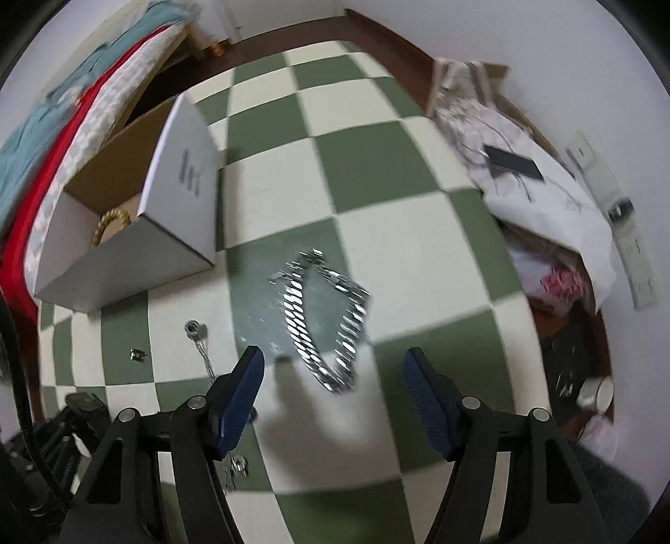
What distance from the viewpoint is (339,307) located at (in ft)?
0.472

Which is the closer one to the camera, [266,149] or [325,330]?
[325,330]

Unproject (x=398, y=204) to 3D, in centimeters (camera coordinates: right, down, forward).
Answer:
(4.2, -5.1, 15.7)

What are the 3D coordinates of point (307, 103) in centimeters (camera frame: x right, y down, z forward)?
(-2.5, -17.0, 19.9)

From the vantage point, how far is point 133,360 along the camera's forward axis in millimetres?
150

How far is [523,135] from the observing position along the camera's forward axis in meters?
0.452

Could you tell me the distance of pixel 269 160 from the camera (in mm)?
182

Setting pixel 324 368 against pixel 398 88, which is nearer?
pixel 324 368

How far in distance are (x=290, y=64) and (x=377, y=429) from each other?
381 millimetres

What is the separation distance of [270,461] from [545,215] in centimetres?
53.4

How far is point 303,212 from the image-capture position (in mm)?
164

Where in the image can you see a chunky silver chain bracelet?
(323,318)

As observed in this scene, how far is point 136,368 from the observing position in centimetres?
14.9

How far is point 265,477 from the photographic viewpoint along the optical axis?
120mm

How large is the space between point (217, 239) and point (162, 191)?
0.063 metres

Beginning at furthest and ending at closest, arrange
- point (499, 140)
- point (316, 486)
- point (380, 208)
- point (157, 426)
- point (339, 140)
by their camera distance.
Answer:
point (499, 140) > point (339, 140) > point (380, 208) > point (316, 486) > point (157, 426)

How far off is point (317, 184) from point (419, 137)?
9.3cm

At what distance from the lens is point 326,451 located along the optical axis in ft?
0.400
